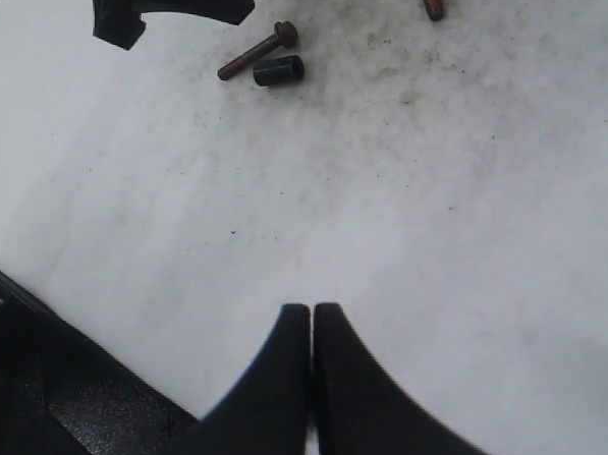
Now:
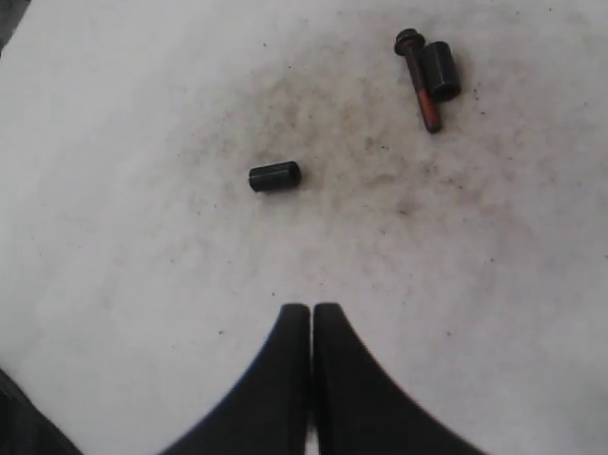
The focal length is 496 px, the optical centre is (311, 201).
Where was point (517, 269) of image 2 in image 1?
[518, 143]
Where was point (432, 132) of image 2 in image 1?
[434, 21]
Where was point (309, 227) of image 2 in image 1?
[314, 127]
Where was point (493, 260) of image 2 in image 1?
[495, 137]
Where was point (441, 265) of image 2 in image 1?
[444, 148]
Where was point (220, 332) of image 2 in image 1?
[233, 232]
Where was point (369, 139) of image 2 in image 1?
[371, 35]
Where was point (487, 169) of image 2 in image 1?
[489, 51]
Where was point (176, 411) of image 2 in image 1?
[196, 307]
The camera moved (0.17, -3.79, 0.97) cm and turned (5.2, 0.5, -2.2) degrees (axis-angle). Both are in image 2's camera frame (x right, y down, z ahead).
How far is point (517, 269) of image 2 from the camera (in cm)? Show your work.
In image 1: (518, 143)
Lens distortion: small
Corrected for the turn = (518, 143) rotated by (-5.2, -0.5, 2.2) degrees = (513, 196)
Disparity in y = 196 - 269 = -73 px
Pixels from centre = 196 - 201 = -5 px
Depth = (focal length * move down - pixels from centre * move ahead) / disparity = (496 * (-3.79) - (-5) * 0.97) / (-73) = (-1879.84 - (-4.85)) / (-73) = -1874.99 / (-73) = 25.7 cm
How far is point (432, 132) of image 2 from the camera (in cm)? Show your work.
In image 1: (434, 21)
Lens distortion: small
Corrected for the turn = (434, 21) rotated by (-5.2, -0.5, 2.2) degrees = (432, 75)
Disparity in y = 75 - 132 = -57 px
Pixels from centre = 75 - 201 = -126 px
Depth = (focal length * move down - pixels from centre * move ahead) / disparity = (496 * (-3.79) - (-126) * 0.97) / (-57) = (-1879.84 - (-122.22)) / (-57) = -1757.62 / (-57) = 30.8 cm
